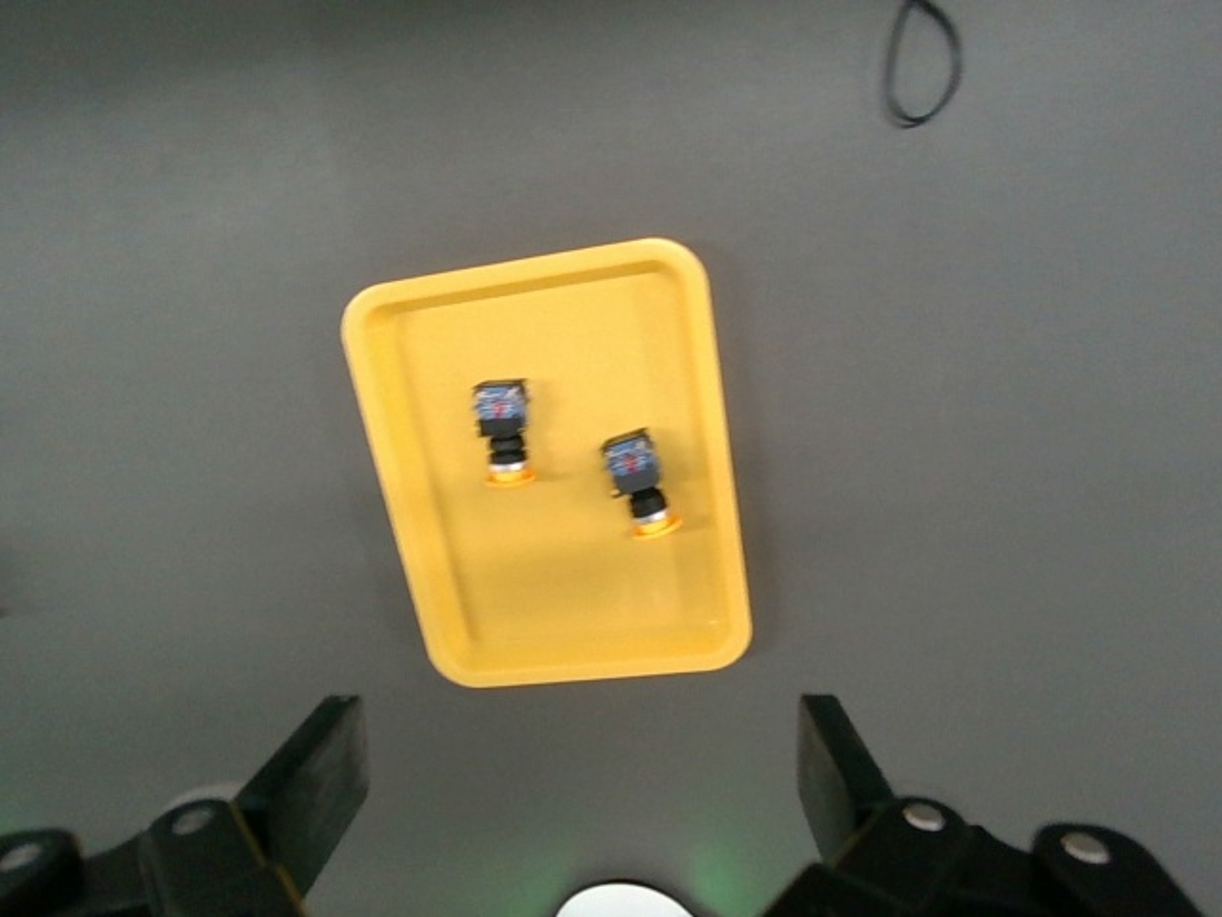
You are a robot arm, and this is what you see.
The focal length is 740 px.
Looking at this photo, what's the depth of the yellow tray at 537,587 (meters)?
About 0.614 meters.
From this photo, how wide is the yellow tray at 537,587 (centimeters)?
About 26.7 centimeters.
